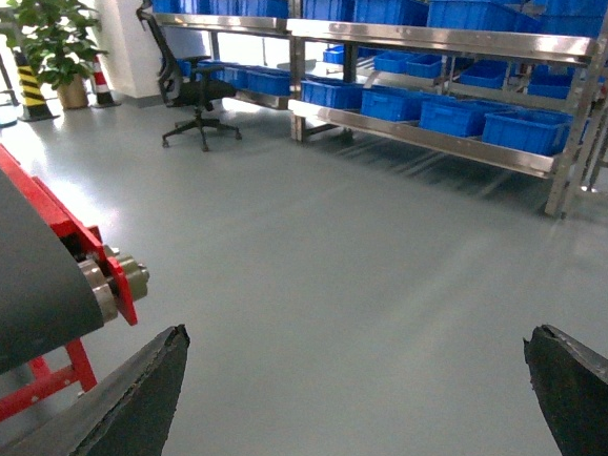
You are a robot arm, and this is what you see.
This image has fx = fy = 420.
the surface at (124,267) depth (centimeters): 55.3
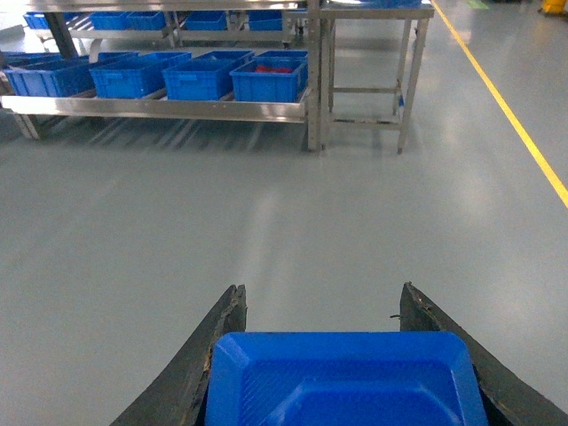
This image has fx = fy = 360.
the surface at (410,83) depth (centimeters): 188.2
